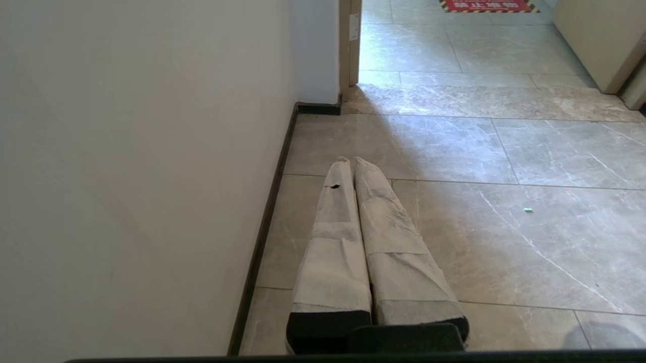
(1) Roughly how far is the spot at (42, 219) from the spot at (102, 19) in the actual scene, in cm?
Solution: 19.4 cm.
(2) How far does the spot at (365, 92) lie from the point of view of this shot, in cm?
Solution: 148.1 cm.
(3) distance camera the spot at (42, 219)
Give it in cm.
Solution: 25.9 cm.
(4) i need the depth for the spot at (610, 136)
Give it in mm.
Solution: 1204 mm.
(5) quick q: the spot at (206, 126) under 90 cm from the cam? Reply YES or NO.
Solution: YES.
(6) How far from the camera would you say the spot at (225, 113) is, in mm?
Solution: 624 mm.
